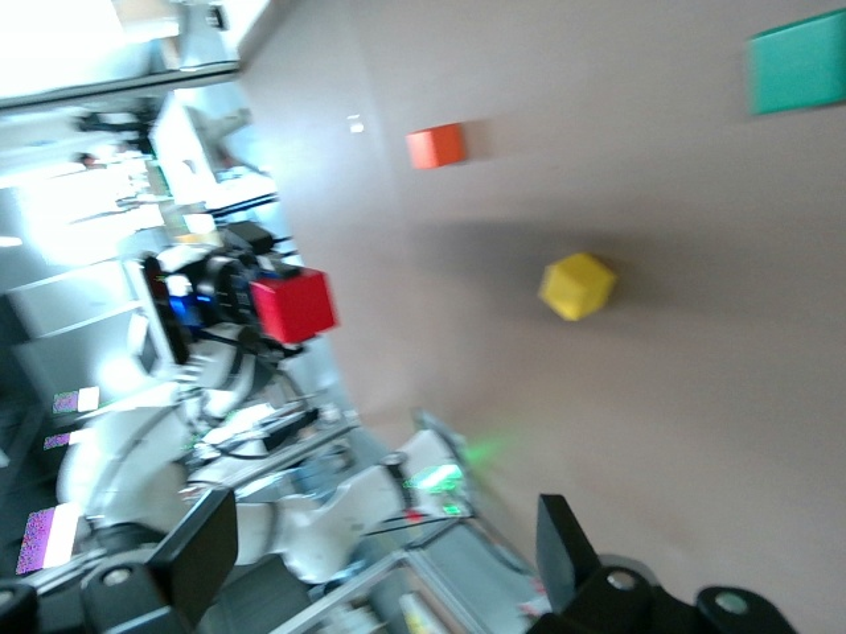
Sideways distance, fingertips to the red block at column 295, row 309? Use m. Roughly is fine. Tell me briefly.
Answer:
Probably 0.09 m left.
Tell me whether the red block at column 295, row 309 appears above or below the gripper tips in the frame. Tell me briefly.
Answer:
The red block at column 295, row 309 appears above the gripper tips in the frame.
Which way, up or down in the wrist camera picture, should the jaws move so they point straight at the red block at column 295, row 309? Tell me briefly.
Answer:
It has to go up to point at the red block at column 295, row 309.
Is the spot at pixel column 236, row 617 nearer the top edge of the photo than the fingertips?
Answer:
No.
